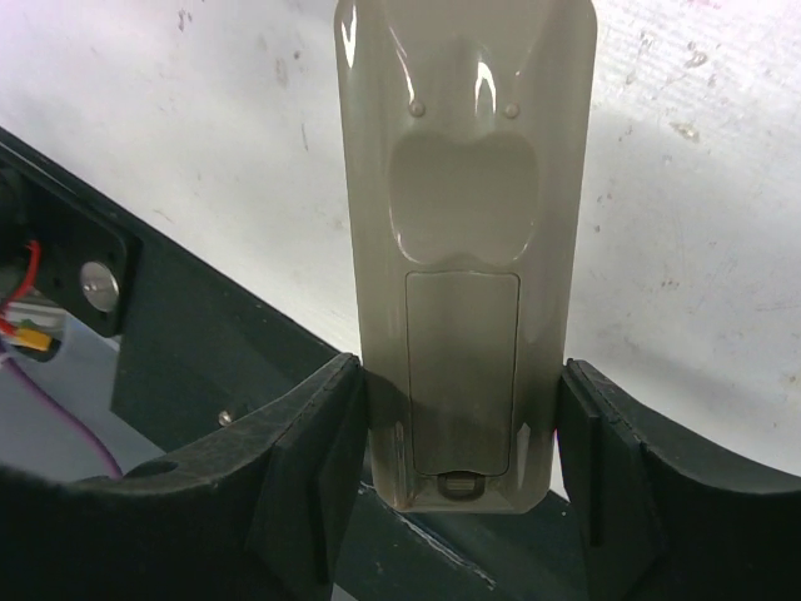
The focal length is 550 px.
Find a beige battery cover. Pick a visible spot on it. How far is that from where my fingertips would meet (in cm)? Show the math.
Where the fingertips would meet: pixel (461, 366), depth: about 14.9 cm
Beige battery cover: pixel (463, 71), depth: about 9.9 cm
Forward = object depth - fingertip depth = 9.9 - 14.9 = -5.0 cm
Right of the fingertips: about 0.1 cm
Down from the fingertips: about -6.0 cm
Distance = sqrt(forward^2 + right^2 + down^2) = sqrt((-5.0)^2 + 0.1^2 + (-6.0)^2) = 7.8 cm
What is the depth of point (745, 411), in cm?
20.3
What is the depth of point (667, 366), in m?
0.210
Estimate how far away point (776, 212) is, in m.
0.183
